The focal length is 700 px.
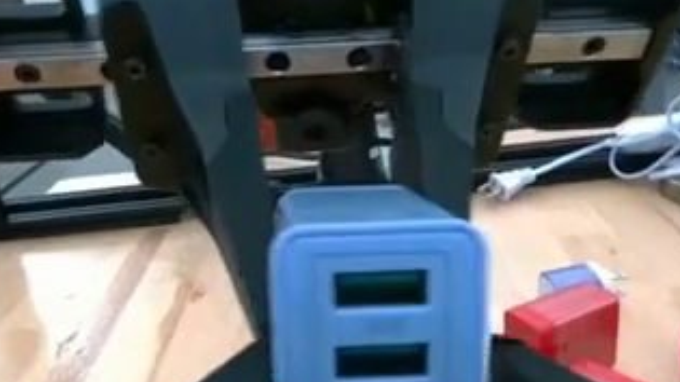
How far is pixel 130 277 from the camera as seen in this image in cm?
55.8

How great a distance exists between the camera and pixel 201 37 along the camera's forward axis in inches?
5.85

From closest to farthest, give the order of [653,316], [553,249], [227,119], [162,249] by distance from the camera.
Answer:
[227,119]
[653,316]
[553,249]
[162,249]

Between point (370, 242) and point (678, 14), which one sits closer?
point (370, 242)

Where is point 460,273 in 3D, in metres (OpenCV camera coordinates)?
(0.015, 0.010, 0.086)

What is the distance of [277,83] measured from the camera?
0.607ft

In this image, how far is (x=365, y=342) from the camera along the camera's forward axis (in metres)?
0.09

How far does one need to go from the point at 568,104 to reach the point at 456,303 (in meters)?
0.14

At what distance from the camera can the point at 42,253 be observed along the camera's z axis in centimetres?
62.4

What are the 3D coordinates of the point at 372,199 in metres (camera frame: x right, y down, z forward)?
(0.005, 0.002, 0.111)

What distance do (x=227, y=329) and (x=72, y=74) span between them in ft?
1.04

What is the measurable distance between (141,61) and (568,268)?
0.34 meters

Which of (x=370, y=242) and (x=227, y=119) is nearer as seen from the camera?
(x=370, y=242)

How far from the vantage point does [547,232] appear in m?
0.56

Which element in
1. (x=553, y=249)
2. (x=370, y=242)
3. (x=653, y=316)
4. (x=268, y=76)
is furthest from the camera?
(x=553, y=249)

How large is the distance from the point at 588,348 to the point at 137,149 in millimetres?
277

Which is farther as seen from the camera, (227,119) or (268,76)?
(268,76)

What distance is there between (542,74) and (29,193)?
0.65 m

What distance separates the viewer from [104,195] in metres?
0.70

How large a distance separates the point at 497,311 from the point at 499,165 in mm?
247

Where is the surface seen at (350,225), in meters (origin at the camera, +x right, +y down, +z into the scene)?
(0.001, 0.004, 0.086)

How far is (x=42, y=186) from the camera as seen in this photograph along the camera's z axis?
738 mm

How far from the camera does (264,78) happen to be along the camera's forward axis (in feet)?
0.60
